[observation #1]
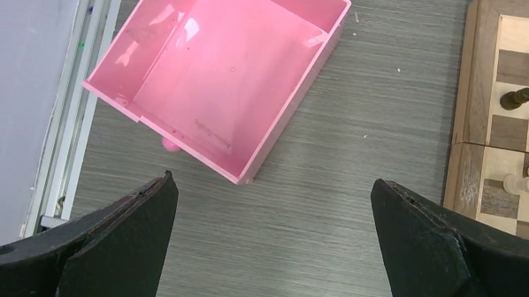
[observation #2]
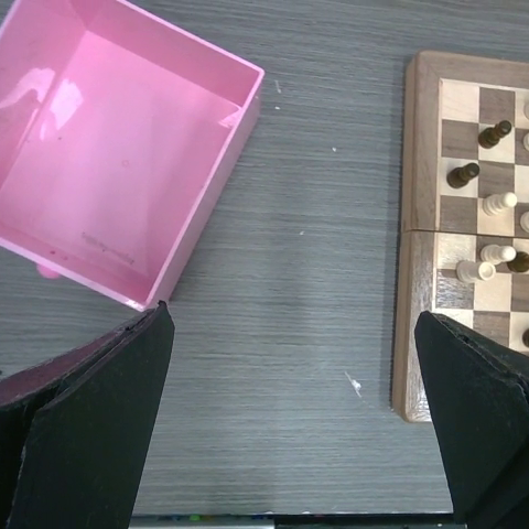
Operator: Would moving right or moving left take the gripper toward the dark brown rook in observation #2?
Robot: right
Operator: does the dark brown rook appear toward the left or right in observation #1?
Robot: right
